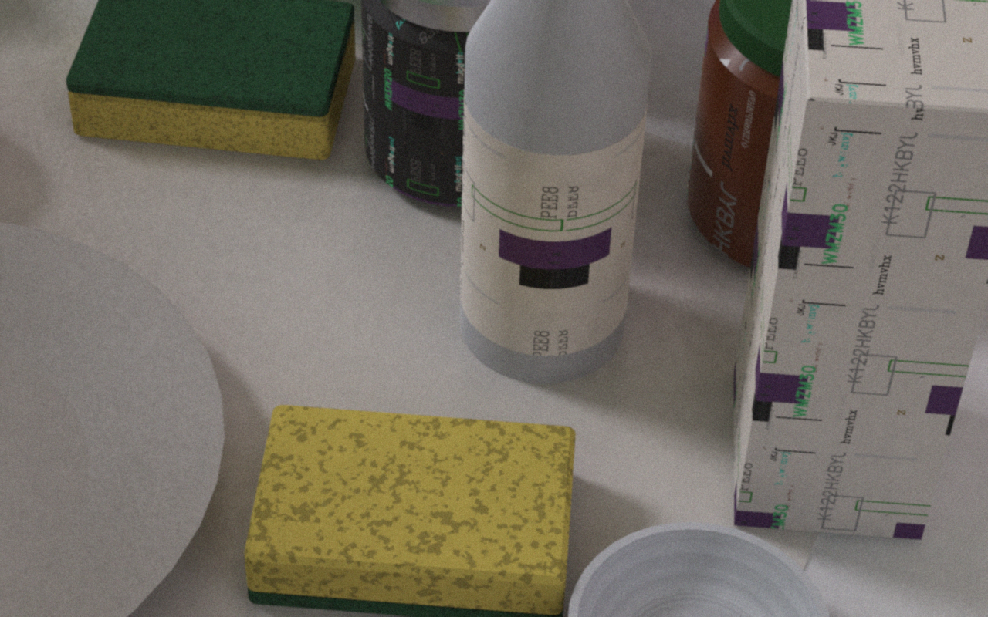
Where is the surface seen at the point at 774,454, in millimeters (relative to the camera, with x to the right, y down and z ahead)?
(92, 48, 693)

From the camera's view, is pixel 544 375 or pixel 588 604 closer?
pixel 588 604

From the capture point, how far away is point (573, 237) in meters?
0.713

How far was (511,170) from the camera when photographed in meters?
0.695

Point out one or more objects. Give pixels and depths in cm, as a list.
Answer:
- sponge (411, 514): 68.8 cm

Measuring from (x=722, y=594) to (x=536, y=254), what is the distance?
5.11 inches

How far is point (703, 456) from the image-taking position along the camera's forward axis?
0.743m

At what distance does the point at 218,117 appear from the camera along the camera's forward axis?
834 millimetres

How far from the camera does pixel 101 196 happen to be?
828 millimetres

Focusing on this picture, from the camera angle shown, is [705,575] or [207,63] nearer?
[705,575]

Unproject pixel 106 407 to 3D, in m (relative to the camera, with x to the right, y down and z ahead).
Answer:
(-0.136, 0.035, 0.742)

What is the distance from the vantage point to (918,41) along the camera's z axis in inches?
23.75

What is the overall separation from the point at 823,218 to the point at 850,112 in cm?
4.1

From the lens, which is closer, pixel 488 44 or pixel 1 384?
pixel 488 44

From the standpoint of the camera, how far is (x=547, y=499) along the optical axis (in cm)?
69.4

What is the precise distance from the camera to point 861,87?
0.588 m

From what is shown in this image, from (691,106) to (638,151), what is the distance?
0.173m

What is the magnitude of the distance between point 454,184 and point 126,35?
152 mm
